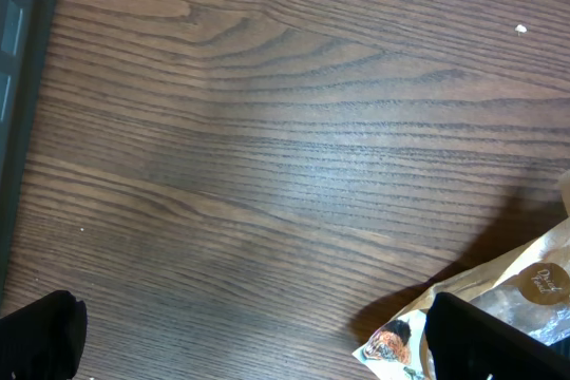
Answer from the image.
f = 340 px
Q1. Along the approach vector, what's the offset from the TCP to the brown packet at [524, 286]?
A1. Roughly 3.4 inches.

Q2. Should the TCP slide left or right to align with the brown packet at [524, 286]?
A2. It's right for the brown packet at [524, 286].

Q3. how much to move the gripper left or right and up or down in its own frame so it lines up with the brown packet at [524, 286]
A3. Move the gripper 6.6 inches right and 2.7 inches down.

